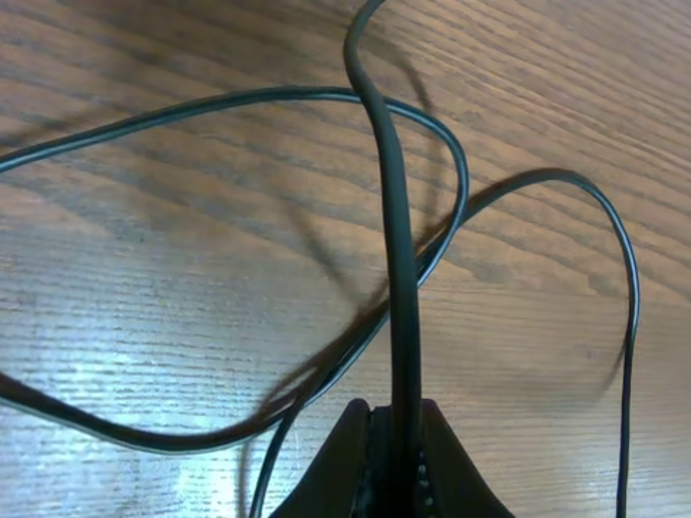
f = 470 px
the spot at (x=71, y=25) depth from viewpoint ... 16.6 centimeters.
distance from the spot at (x=150, y=390) to the spot at (x=530, y=318) ... 18.9 centimeters.
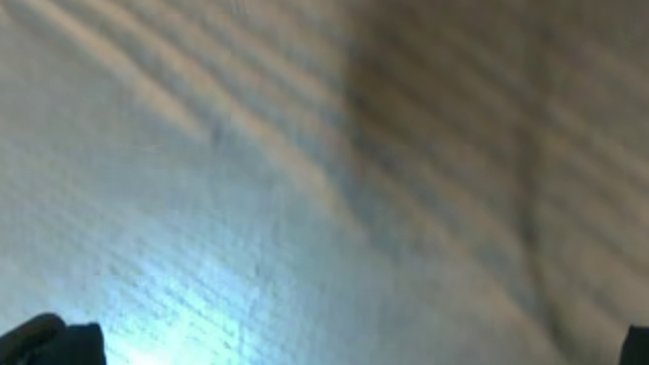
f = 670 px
the spot at (x=247, y=70) depth from viewpoint ... 21.2 centimeters.
distance from the spot at (x=182, y=241) to the spot at (x=425, y=78) ... 9.3 centimeters.
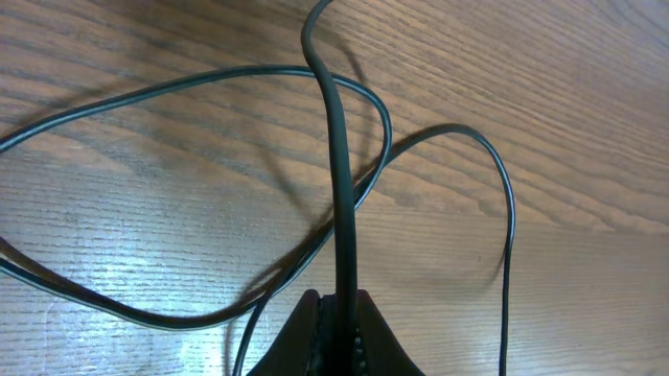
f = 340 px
the spot at (x=49, y=143) depth from viewpoint ... 15.5 centimeters.
distance from the spot at (x=81, y=148) to the spot at (x=82, y=102) ... 2.2 centimeters.
